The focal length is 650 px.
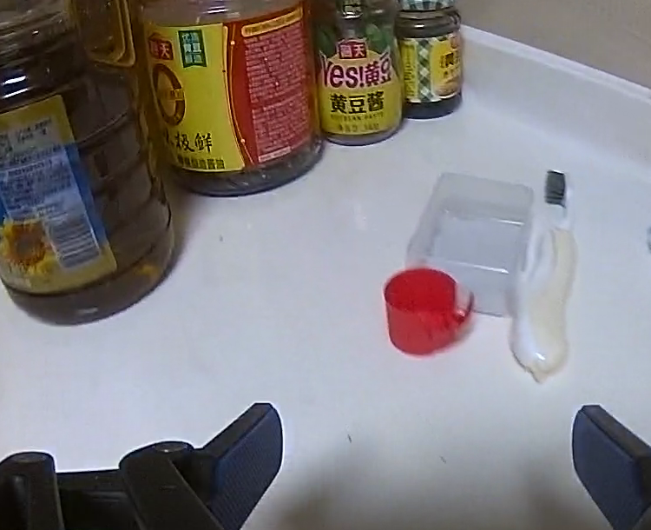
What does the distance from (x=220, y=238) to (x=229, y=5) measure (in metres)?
0.139

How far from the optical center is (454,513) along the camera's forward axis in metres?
0.230

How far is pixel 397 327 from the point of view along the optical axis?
294mm

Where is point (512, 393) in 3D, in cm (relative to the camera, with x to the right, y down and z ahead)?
(8.2, 5.7, 27.5)

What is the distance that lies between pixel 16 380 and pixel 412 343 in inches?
8.14

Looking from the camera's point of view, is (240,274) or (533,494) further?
(240,274)

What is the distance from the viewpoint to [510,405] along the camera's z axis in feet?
0.882

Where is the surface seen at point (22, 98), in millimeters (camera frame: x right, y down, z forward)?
(-140, -73, 264)

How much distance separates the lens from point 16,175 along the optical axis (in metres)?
0.280

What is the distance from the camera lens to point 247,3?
359 millimetres

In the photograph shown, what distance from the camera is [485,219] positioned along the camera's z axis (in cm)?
38.1

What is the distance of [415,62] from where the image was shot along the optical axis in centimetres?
47.1

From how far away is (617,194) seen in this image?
39.3cm

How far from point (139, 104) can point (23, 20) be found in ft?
0.272

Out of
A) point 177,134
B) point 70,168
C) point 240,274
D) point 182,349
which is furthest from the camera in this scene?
point 177,134

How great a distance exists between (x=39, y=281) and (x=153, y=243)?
0.068 m

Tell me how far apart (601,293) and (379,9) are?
240 mm

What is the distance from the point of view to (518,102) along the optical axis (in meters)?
0.479

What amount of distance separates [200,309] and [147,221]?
5.6cm

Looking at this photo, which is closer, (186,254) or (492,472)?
(492,472)

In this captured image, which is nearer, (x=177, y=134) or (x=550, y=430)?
(x=550, y=430)

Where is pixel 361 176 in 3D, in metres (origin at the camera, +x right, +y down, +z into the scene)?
(0.024, -0.060, 0.439)

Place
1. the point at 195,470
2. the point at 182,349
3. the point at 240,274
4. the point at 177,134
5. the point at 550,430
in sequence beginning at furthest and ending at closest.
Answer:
the point at 177,134 > the point at 240,274 > the point at 182,349 > the point at 550,430 > the point at 195,470
